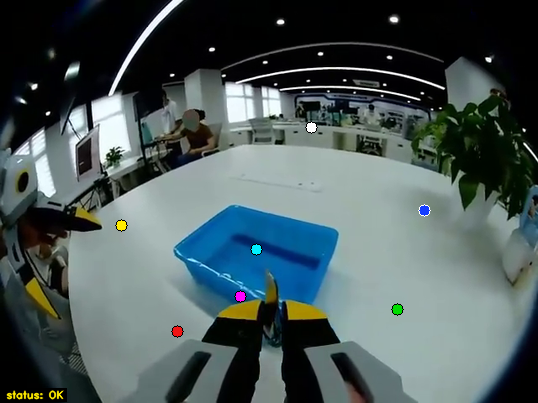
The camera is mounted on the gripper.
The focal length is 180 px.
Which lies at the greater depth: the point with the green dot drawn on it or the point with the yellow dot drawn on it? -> point with the yellow dot drawn on it
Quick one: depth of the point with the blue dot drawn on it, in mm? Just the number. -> 311
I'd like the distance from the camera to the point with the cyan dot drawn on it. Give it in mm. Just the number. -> 252
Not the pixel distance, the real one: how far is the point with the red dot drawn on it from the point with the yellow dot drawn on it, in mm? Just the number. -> 369
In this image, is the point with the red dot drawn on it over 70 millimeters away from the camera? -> yes
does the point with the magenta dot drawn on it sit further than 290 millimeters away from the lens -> no
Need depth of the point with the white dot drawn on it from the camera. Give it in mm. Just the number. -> 2224
